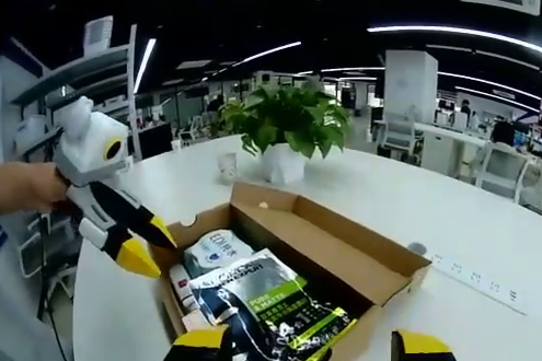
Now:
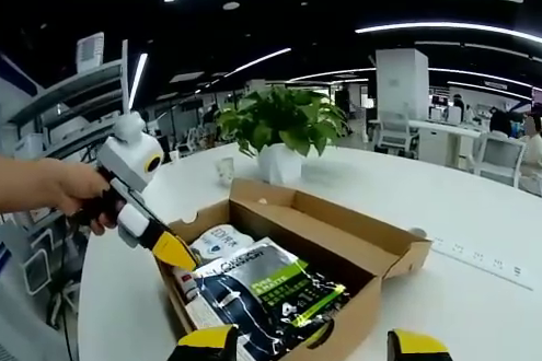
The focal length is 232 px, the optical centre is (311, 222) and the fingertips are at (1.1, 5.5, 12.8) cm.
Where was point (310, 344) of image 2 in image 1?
out of view
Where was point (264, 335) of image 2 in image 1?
[261, 355]
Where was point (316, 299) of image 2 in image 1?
[314, 320]
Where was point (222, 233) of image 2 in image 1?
[221, 240]
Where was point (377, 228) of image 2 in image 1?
[378, 242]
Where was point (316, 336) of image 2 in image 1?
out of view
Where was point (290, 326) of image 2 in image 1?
[287, 348]
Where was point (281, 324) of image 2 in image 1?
[279, 345]
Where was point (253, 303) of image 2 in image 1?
[251, 321]
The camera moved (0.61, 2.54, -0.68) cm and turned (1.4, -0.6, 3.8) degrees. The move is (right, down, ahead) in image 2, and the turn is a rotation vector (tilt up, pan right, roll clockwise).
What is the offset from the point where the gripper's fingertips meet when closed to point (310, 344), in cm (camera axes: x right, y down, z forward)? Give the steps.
In image 1: out of view, so can't triangulate
Estimated depth ~ 14.7 cm
Right of the camera ~ -0.1 cm
Down from the camera ~ 8.5 cm
Offset = (right, down, depth) - fingertips = (-0.1, 8.5, 14.7) - (1.1, 5.5, 12.8) = (-1.2, 3.0, 1.9) cm
Is that point where the fingertips would close? no
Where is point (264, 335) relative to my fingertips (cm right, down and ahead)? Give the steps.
In image 1: (261, 355)
Lens distortion: too large to triangulate
Estimated depth ~ 17.3 cm
Right of the camera ~ -3.9 cm
Down from the camera ~ 9.3 cm
Offset = (right, down, depth) - fingertips = (-3.9, 9.3, 17.3) - (1.1, 5.5, 12.8) = (-5.0, 3.8, 4.5) cm
Is that point where the fingertips would close? no
